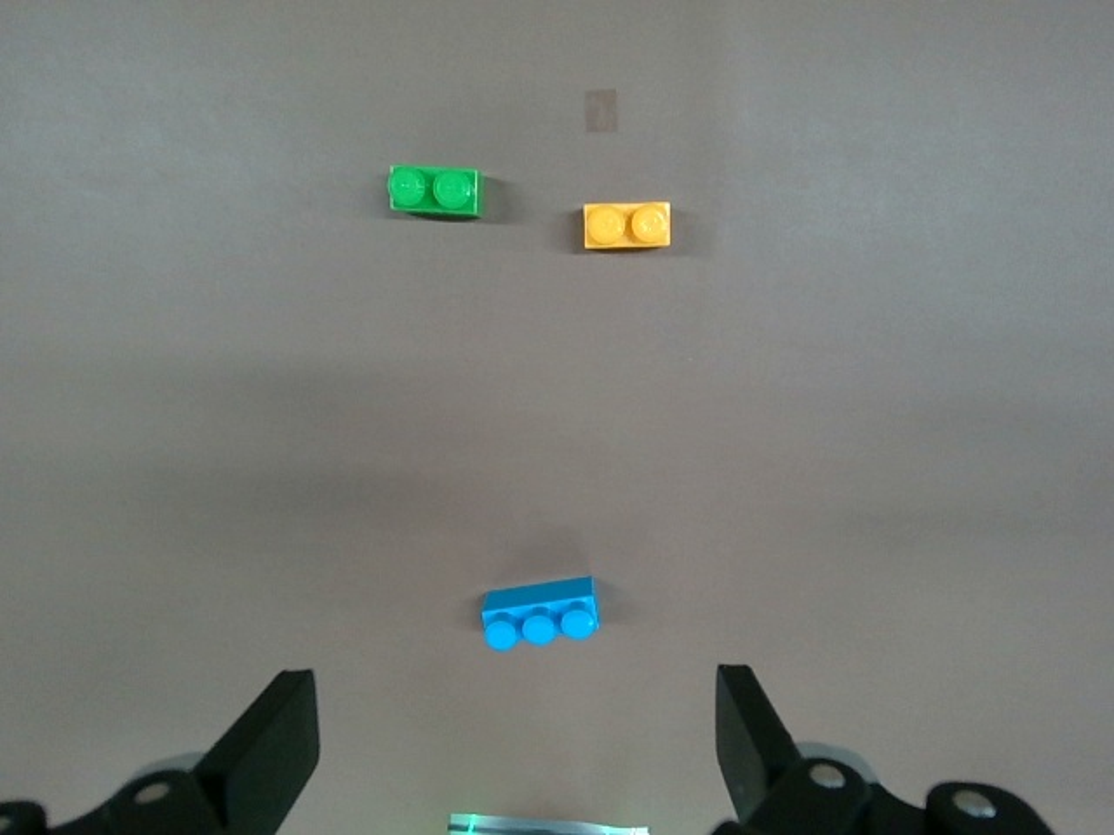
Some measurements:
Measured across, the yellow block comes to 0.031 metres.
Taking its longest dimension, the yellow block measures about 0.060 metres.
